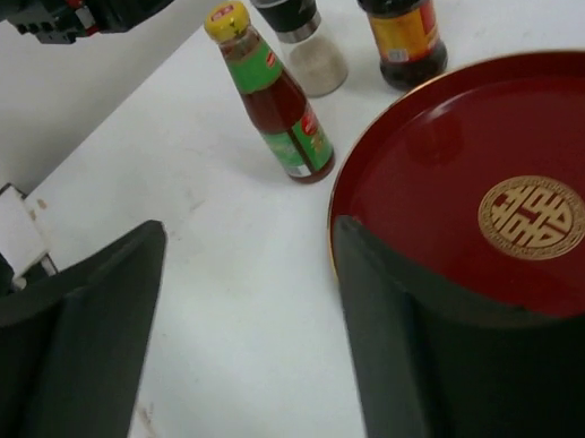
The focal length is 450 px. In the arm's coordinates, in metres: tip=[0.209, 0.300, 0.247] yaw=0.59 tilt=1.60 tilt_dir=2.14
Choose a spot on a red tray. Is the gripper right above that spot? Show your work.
Red tray: pixel (485, 177)
Going straight down, the gripper lands at: (397, 397)
Offset right in the image ≈ 0.107 m
Offset up in the image ≈ 0.150 m
Image right, in the arm's axes = (cos(yaw), sin(yaw)) = (cos(0.59), sin(0.59)) = (0.831, 0.556)
Image up, in the arm's axes = (-sin(yaw), cos(yaw)) = (-0.556, 0.831)
Move = offset right × image right + offset up × image up = 0.107 × (0.831, 0.556) + 0.150 × (-0.556, 0.831) = (0.006, 0.184) m
New position = tip + move = (0.209, 0.300) + (0.006, 0.184) = (0.215, 0.484) m
Distance to move = √(0.006² + 0.184²) = 0.184 m
Lined up (within 0.02 m)? 0.184 ≥ 0.02, so no
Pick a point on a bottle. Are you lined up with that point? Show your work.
Bottle: pixel (280, 112)
Going straight down, the gripper lands at: (397, 397)
Offset right in the image ≈ -0.032 m
Offset up in the image ≈ 0.197 m
Image right, in the arm's axes = (cos(yaw), sin(yaw)) = (cos(0.59), sin(0.59)) = (0.831, 0.556)
Image up, in the arm's axes = (-sin(yaw), cos(yaw)) = (-0.556, 0.831)
Move = offset right × image right + offset up × image up = -0.032 × (0.831, 0.556) + 0.197 × (-0.556, 0.831) = (-0.136, 0.146) m
New position = tip + move = (0.209, 0.300) + (-0.136, 0.146) = (0.073, 0.446) m
Distance to move = √((-0.136)² + 0.146²) = 0.200 m
Lined up (within 0.02 m)? 0.200 ≥ 0.02, so no
